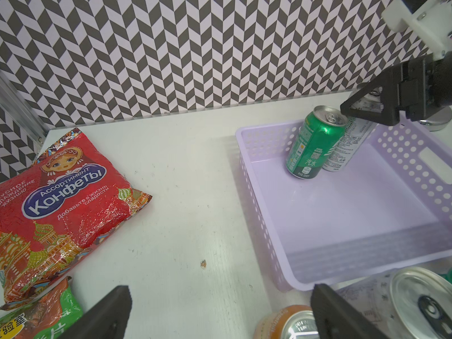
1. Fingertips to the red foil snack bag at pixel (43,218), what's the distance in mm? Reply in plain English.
Distance is 336 mm.
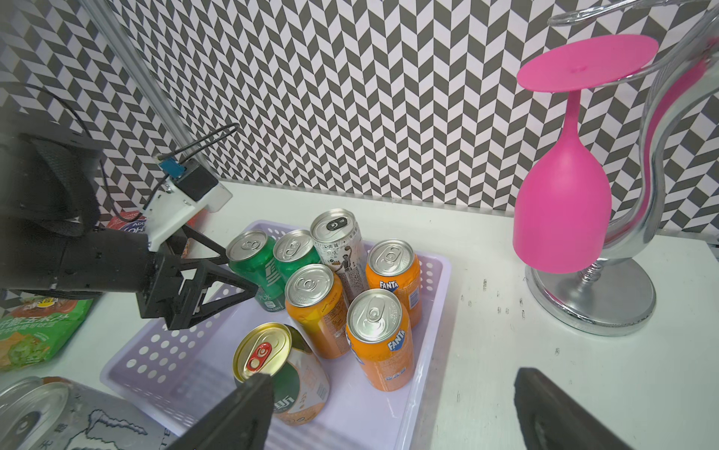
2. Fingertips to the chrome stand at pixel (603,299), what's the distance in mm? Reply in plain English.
Distance is 368 mm.
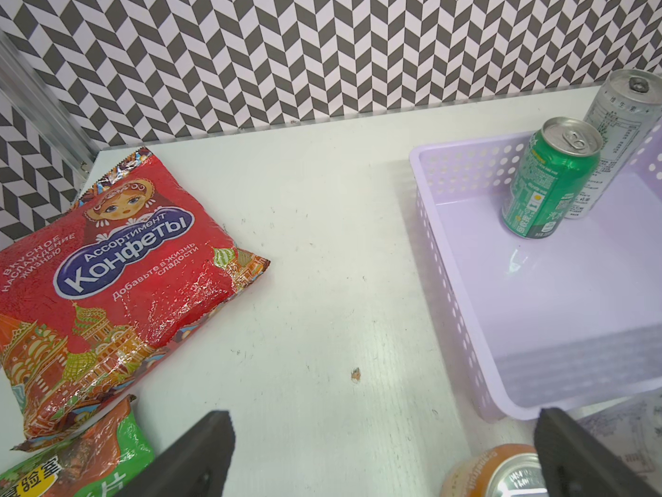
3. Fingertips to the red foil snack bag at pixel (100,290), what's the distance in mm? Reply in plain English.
Distance is 333 mm.
